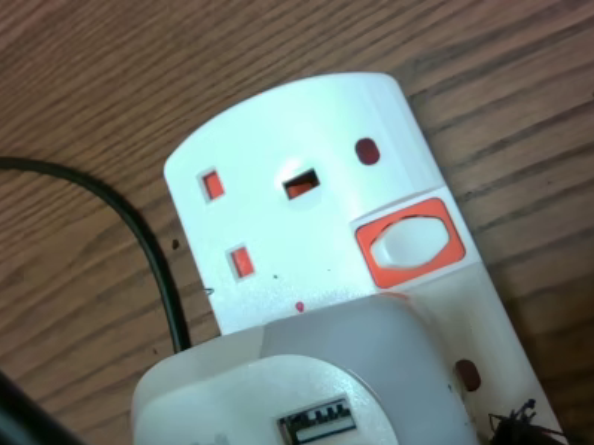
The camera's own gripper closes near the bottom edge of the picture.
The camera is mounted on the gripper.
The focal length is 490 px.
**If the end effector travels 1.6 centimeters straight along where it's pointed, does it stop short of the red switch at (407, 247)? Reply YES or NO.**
YES

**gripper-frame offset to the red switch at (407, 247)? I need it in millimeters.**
34 millimeters to the right, 29 millimeters up, 29 millimeters forward

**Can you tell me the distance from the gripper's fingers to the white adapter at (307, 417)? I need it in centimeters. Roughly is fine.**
approx. 2 centimeters

